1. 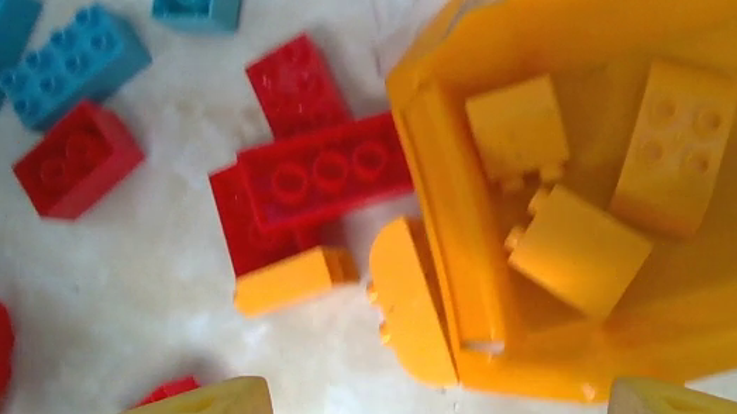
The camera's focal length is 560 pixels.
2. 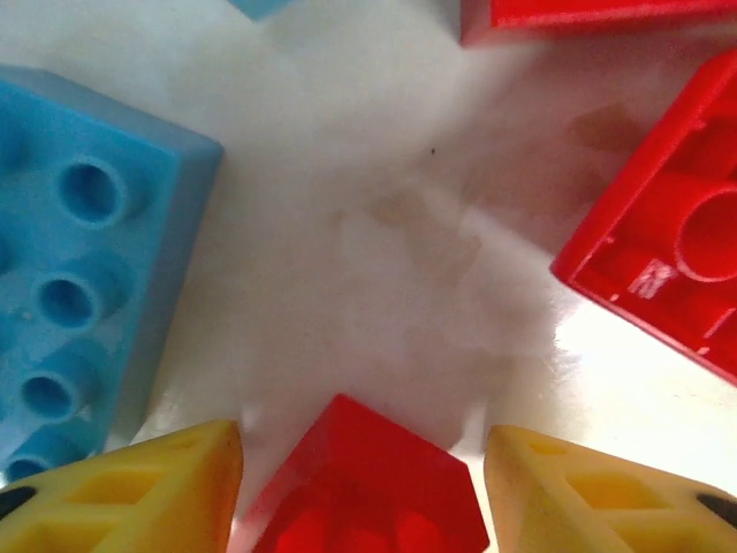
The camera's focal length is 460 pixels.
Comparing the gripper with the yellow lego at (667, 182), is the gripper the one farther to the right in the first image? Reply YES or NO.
NO

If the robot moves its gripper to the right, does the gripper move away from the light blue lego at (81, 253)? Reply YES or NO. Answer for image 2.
YES

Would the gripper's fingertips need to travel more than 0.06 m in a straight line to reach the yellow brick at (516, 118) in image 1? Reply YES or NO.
YES

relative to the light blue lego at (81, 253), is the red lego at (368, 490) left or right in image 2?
right

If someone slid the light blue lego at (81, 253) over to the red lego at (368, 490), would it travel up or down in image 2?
down

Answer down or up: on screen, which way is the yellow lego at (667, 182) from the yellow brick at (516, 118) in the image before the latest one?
down

